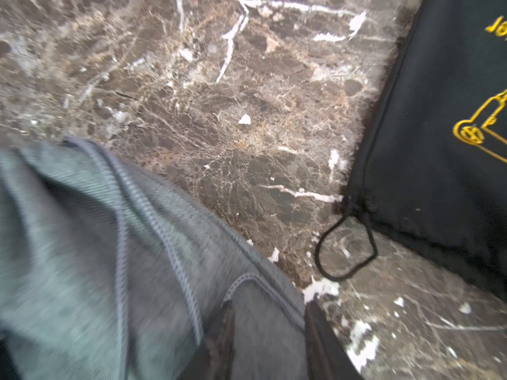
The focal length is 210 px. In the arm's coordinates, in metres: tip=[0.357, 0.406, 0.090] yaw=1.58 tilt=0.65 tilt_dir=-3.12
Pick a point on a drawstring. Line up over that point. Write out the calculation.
Drawstring: pixel (348, 212)
Going straight down, the gripper lands at: (270, 277)
Error right in the image ≈ 0.062 m
Error up in the image ≈ 0.048 m
Image right, in the arm's axes = (cos(yaw), sin(yaw)) = (cos(1.58), sin(1.58)) = (-0.009, 1.000)
Image up, in the arm's axes = (-sin(yaw), cos(yaw)) = (-1.000, -0.009)
Move = error right * image right + error up * image up = 0.062 * (-0.009, 1.000) + 0.048 * (-1.000, -0.009) = (-0.049, 0.062) m
Goal = tip + move = (0.357, 0.406) + (-0.049, 0.062) = (0.308, 0.468) m
Length of the move = sqrt((-0.049)^2 + 0.062^2) = 0.079 m
Lined up before the move (within 0.02 m)? 0.079 >= 0.02, so no
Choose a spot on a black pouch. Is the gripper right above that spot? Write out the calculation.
Black pouch: pixel (462, 180)
Going straight down, the gripper lands at: (270, 277)
Error right in the image ≈ 0.156 m
Error up in the image ≈ 0.074 m
Image right, in the arm's axes = (cos(yaw), sin(yaw)) = (cos(1.58), sin(1.58)) = (-0.009, 1.000)
Image up, in the arm's axes = (-sin(yaw), cos(yaw)) = (-1.000, -0.009)
Move = error right * image right + error up * image up = 0.156 * (-0.009, 1.000) + 0.074 * (-1.000, -0.009) = (-0.075, 0.155) m
Goal = tip + move = (0.357, 0.406) + (-0.075, 0.155) = (0.282, 0.561) m
Length of the move = sqrt((-0.075)^2 + 0.155^2) = 0.172 m
Lined up (within 0.02 m)? 0.172 >= 0.02, so no
